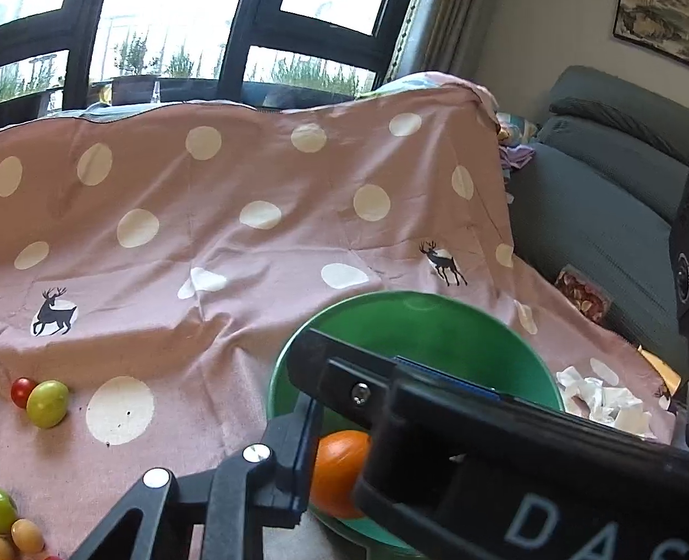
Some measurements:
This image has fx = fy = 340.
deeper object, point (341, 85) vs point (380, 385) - Point (341, 85)
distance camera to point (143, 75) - 0.899 metres
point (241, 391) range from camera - 0.242 metres
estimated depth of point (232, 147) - 0.543 metres
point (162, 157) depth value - 0.477 metres
